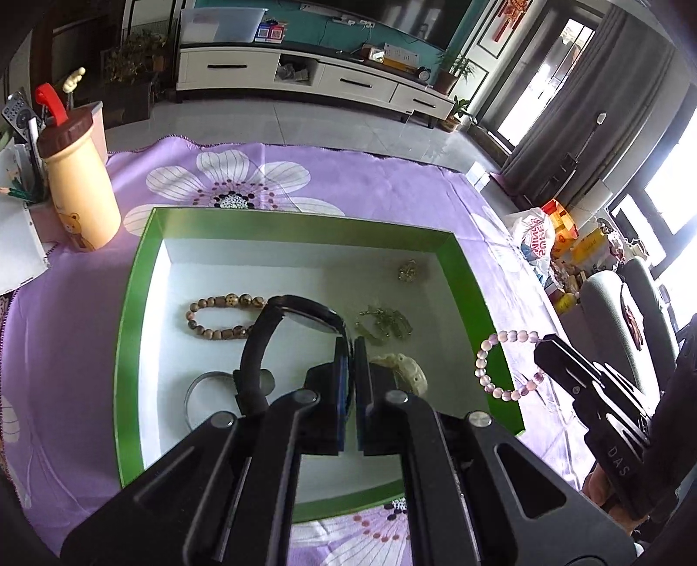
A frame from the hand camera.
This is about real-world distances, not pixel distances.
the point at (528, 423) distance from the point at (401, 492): 24 centimetres
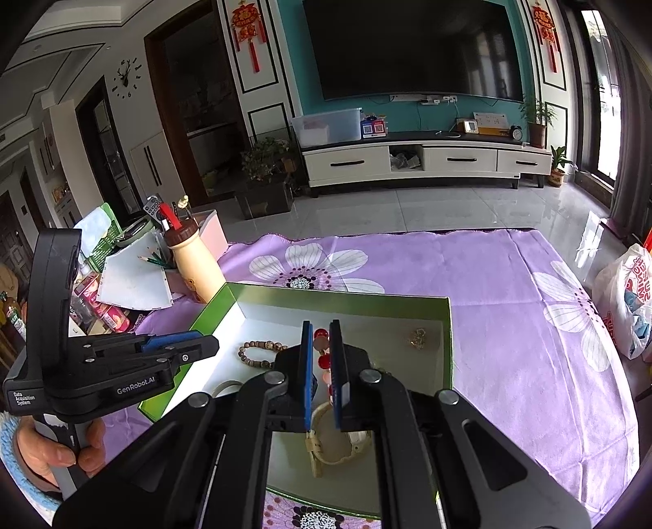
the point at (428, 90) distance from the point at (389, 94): 31 centimetres
